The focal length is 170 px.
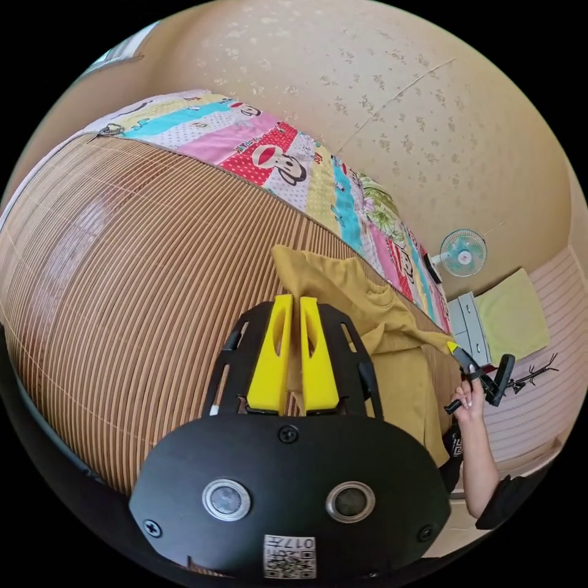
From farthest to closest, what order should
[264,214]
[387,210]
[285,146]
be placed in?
[387,210] → [285,146] → [264,214]

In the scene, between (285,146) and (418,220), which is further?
(418,220)

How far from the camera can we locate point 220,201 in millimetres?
238

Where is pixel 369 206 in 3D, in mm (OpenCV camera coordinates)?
(333, -429, 676)

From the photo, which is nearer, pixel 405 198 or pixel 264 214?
pixel 264 214

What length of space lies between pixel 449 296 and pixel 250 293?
7.749 ft

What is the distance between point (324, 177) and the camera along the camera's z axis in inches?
20.70

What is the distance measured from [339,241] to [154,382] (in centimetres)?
41.5

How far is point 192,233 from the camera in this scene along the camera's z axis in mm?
194

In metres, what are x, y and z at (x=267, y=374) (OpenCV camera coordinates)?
(-0.013, 0.032, 0.071)

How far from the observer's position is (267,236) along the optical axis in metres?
0.267

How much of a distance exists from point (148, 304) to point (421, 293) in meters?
0.927

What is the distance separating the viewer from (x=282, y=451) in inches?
1.61

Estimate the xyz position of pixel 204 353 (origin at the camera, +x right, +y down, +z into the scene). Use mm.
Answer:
(-95, 54, 158)

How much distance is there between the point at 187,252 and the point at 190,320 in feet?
0.284

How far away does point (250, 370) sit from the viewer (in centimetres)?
7.3

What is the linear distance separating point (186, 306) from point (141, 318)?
51 millimetres

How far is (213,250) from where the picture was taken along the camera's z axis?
20.4cm

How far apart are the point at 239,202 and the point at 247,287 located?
0.533ft

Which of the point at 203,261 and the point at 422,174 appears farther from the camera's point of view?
the point at 422,174

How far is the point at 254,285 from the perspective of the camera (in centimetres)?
22.2

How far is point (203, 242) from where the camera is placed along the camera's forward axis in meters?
0.200

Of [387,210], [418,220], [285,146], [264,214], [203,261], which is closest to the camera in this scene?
[203,261]
